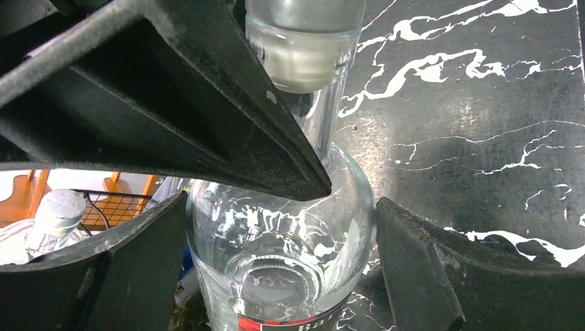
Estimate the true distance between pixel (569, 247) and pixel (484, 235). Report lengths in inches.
1.5 inches
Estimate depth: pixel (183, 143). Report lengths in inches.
3.3 inches
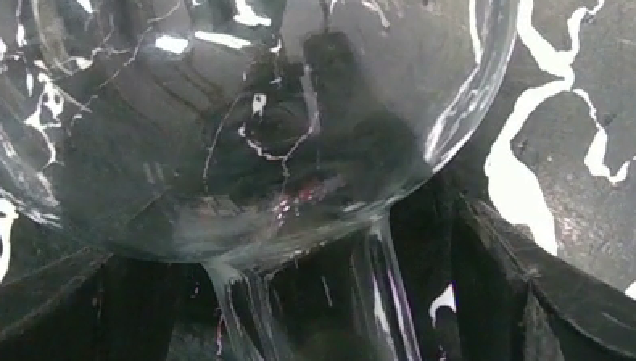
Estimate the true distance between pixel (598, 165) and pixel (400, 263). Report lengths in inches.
2.0 inches
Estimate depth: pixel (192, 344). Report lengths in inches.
7.2 inches
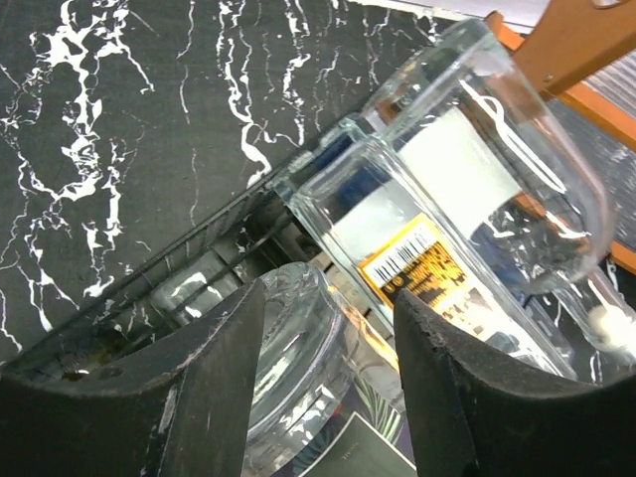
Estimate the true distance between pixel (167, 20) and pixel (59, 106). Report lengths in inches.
4.7 inches
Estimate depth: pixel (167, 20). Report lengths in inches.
15.0 inches
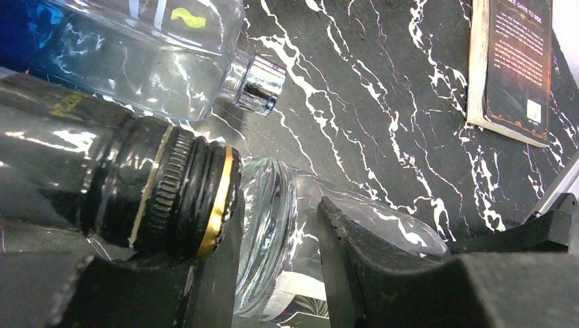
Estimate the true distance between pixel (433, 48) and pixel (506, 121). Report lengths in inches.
4.7 inches
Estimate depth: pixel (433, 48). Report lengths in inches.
12.5 inches
